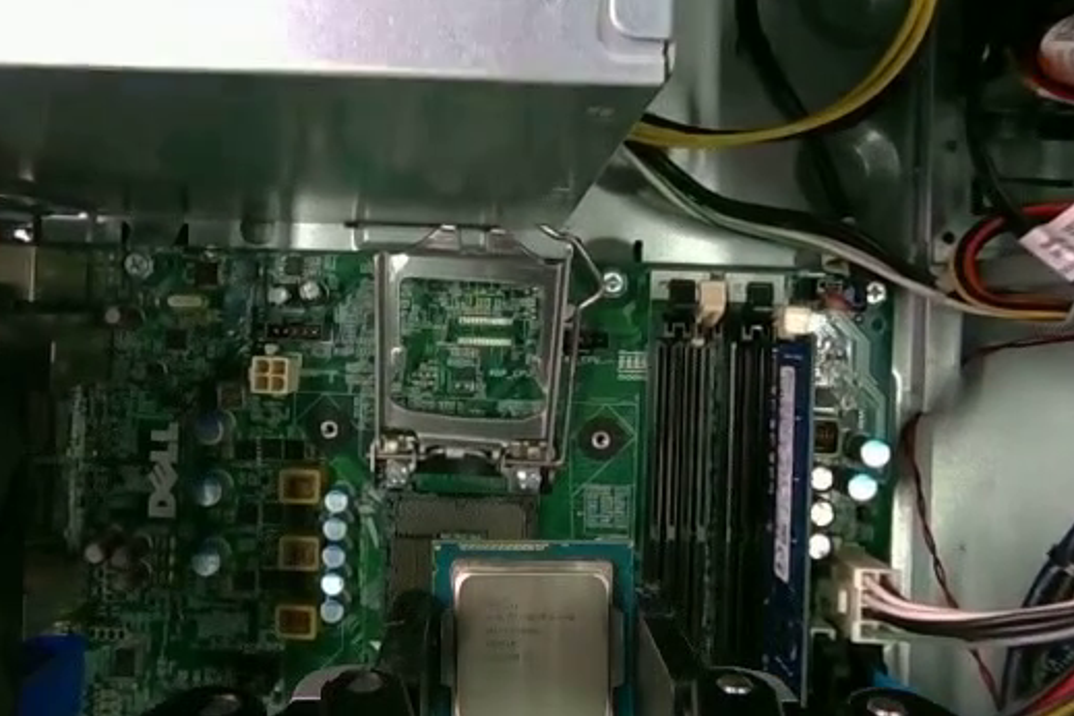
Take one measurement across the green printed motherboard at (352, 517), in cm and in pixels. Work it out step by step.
Actual span: about 23.3 cm
Endpoints: (51, 509), (885, 533)
Span in the image = sqrt((885 - 51)^2 + (533 - 509)^2) = 834 px
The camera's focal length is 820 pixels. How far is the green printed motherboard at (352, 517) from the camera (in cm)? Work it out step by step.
Distance = focal length * actual span / span in the image = 820 * 23.3 / 834 = 22.9 cm
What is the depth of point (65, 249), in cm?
22.1
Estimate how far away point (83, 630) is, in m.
0.227
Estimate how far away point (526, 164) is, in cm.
13.5
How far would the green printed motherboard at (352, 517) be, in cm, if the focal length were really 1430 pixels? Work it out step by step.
Distance = focal length * actual span / span in the image = 1430 * 23.3 / 834 = 40.0 cm
